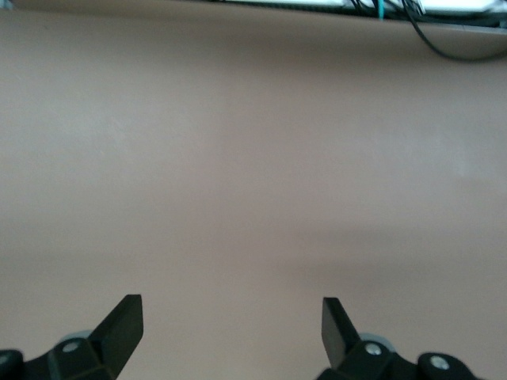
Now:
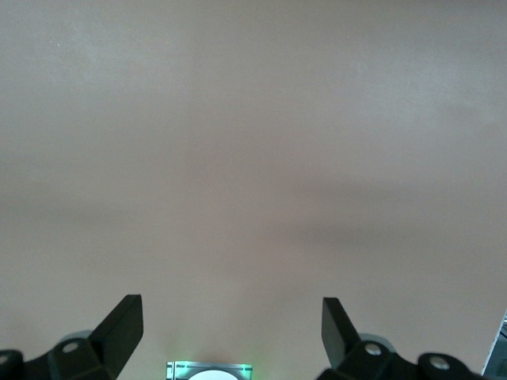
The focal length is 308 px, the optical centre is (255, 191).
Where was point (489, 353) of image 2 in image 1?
out of view
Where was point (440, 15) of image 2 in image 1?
[442, 104]
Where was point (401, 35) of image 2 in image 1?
[410, 123]
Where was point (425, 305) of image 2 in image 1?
out of view
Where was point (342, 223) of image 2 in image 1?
[375, 302]
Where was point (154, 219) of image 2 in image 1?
[187, 309]
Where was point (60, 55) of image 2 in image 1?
[104, 160]
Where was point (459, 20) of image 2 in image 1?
[460, 107]
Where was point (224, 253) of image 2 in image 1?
[257, 340]
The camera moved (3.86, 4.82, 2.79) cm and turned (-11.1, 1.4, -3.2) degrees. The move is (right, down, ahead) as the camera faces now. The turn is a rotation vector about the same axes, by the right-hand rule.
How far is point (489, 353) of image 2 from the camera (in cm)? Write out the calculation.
Match in image 1: out of view, so can't triangulate
Estimated depth ≈ 73.2 cm
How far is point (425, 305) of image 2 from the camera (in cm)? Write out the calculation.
Match in image 1: out of view, so can't triangulate
Estimated depth ≈ 68.6 cm
